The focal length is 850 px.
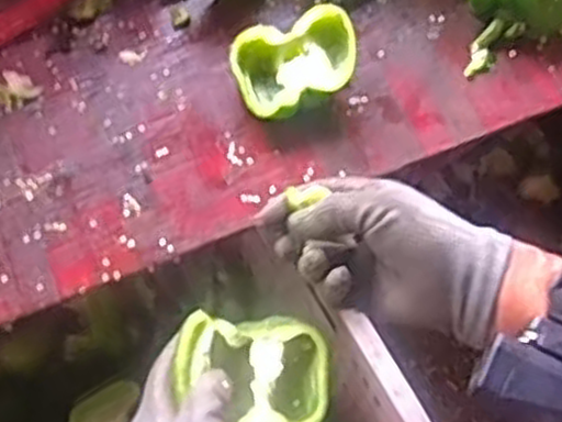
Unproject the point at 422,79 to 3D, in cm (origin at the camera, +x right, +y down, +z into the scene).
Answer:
(10.4, -9.7, 63.0)

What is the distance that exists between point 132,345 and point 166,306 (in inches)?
2.08

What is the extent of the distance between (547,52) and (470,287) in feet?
0.883

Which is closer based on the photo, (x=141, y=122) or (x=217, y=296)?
(x=141, y=122)

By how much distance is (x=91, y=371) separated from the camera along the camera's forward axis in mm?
782

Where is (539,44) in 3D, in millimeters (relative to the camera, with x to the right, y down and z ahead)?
(195, -125, 640)

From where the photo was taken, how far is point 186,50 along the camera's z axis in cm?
63.2

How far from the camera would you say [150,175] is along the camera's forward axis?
583 millimetres

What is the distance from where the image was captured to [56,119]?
602 millimetres

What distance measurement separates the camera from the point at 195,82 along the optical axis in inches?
24.34

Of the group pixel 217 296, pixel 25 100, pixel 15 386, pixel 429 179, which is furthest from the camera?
pixel 429 179

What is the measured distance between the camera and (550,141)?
3.144ft

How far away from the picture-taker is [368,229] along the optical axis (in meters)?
0.468

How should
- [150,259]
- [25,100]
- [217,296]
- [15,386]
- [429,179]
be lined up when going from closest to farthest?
[150,259] → [25,100] → [15,386] → [217,296] → [429,179]

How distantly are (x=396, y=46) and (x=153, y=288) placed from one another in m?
0.350

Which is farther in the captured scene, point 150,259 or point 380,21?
point 380,21

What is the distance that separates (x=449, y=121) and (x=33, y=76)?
0.988 ft

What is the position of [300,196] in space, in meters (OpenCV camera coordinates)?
(0.011, -0.009, 0.497)

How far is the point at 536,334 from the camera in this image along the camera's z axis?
0.410m

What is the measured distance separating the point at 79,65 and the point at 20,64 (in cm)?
4.2

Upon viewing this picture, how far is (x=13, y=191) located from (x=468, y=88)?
33.0 centimetres

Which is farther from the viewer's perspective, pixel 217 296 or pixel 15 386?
pixel 217 296

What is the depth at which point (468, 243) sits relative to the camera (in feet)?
1.478
